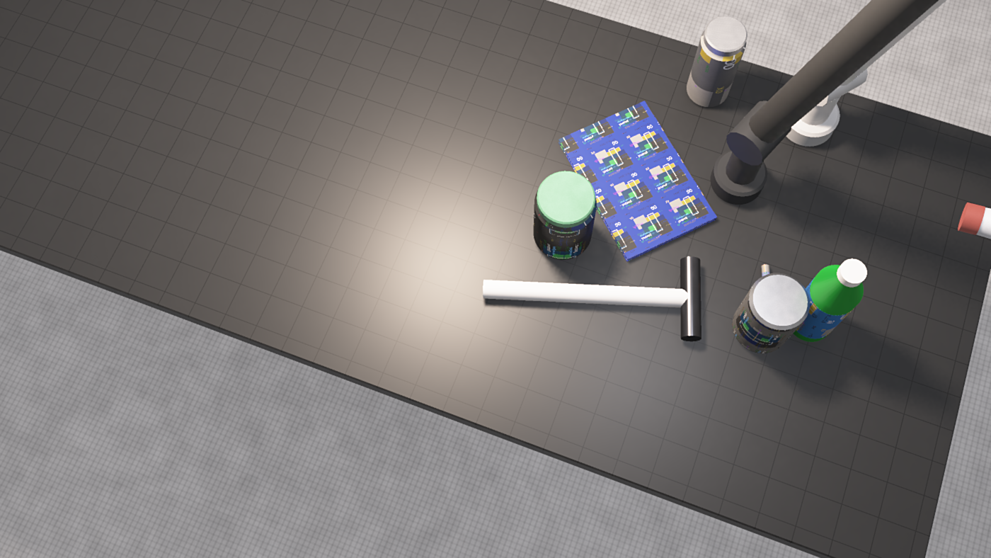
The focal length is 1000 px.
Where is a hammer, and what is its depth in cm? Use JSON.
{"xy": [616, 295], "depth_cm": 131.3}
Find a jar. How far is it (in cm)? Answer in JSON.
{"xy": [716, 61], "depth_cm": 132.0}
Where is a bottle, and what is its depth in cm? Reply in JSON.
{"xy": [832, 299], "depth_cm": 118.1}
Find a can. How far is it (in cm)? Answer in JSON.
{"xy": [771, 312], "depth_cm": 121.1}
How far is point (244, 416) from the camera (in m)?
2.204
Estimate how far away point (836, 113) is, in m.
1.388
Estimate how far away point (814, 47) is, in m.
2.500
